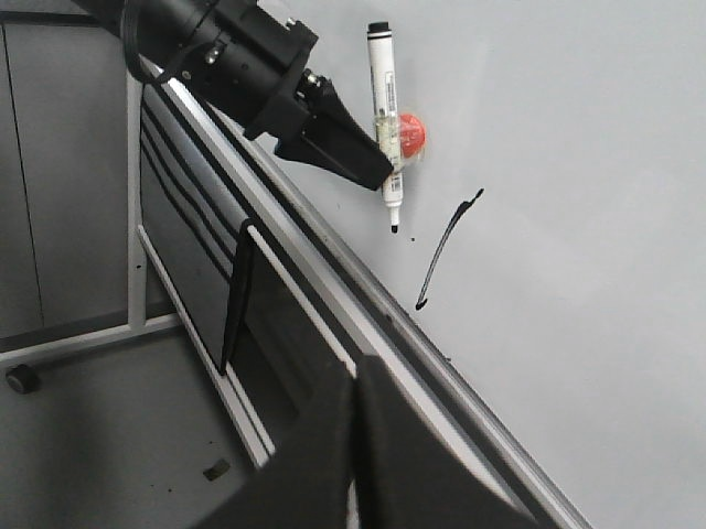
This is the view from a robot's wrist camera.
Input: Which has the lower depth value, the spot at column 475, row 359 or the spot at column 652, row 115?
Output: The spot at column 652, row 115.
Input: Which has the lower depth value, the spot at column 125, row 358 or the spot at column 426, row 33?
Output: The spot at column 426, row 33.
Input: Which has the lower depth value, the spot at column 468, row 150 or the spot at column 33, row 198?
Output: The spot at column 468, row 150.
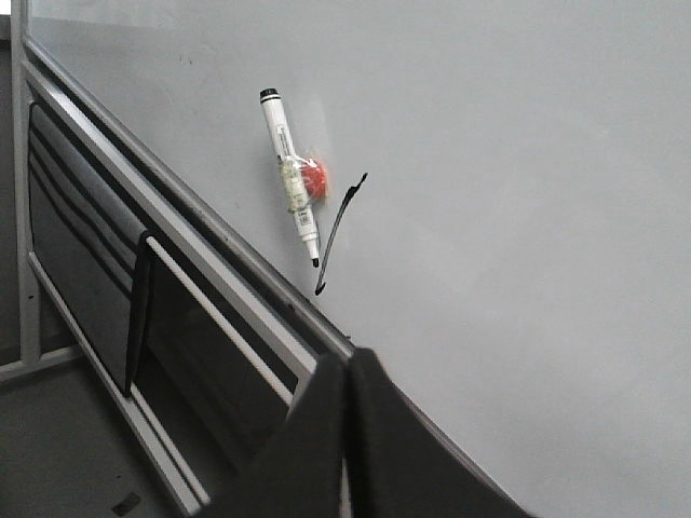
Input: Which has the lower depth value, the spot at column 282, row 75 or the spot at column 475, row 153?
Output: The spot at column 475, row 153.
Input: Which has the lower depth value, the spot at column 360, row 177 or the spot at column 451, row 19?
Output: The spot at column 451, row 19.
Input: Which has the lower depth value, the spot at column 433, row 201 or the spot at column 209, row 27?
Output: The spot at column 433, row 201.
